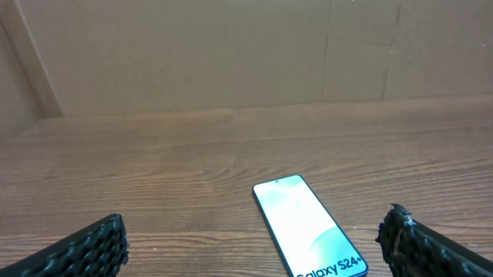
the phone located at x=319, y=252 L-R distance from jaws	Right 75 mm.
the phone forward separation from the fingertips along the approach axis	108 mm.
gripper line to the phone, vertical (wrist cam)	Down 146 mm.
